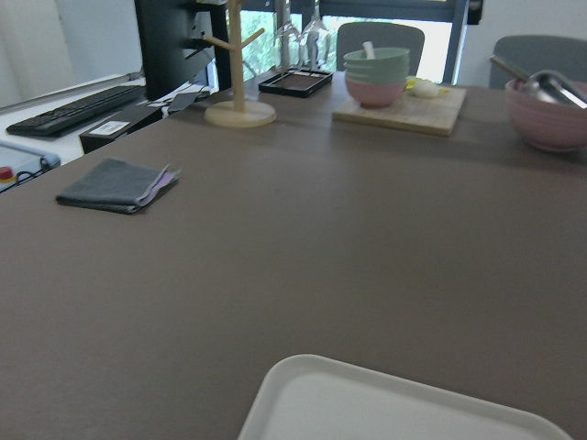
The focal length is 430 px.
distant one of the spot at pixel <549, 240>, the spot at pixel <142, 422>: the spot at pixel <549, 240>
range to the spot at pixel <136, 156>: 691mm
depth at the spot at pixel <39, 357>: 347mm
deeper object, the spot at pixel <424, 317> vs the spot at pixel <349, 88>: the spot at pixel <349, 88>
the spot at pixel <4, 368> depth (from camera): 336mm
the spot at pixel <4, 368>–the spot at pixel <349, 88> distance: 766mm
